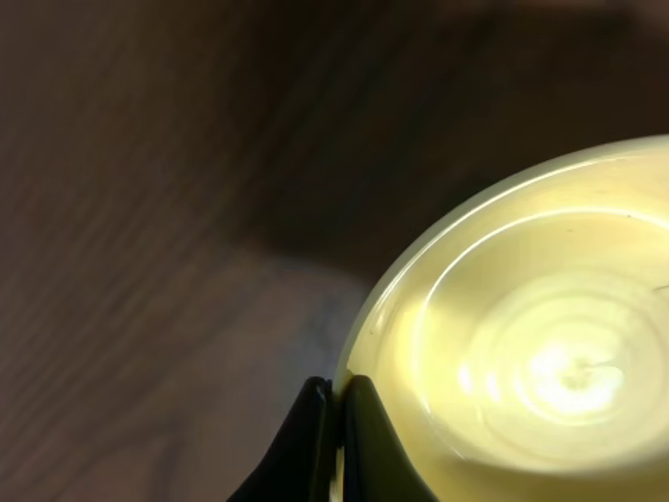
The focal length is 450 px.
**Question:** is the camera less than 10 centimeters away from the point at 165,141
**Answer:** no

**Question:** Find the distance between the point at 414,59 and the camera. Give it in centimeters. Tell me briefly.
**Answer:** The range from the camera to the point at 414,59 is 11.3 centimeters.

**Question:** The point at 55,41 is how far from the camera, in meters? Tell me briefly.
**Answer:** In this image, the depth of the point at 55,41 is roughly 0.133 meters.

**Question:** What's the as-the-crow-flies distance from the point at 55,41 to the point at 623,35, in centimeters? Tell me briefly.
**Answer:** The Euclidean distance from the point at 55,41 to the point at 623,35 measures 15.3 centimeters.

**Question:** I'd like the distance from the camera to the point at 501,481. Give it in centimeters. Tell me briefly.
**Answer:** In this image, the depth of the point at 501,481 is roughly 12.2 centimeters.

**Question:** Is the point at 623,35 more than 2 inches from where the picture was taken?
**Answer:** yes

